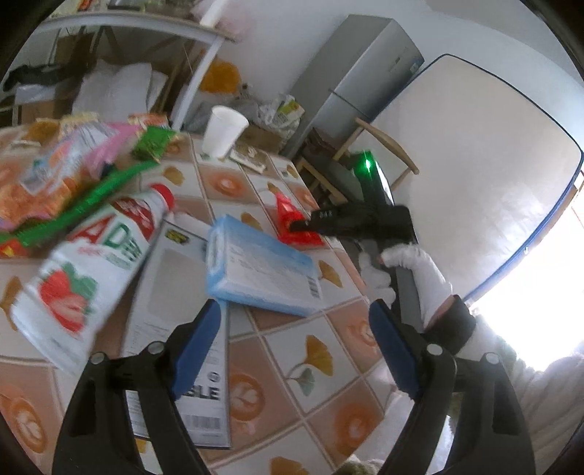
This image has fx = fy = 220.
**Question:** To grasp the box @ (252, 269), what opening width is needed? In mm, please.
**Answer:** ~72 mm

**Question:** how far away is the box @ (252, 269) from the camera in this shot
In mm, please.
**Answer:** ~190 mm

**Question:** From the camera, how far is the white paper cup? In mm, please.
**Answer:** ~332 mm

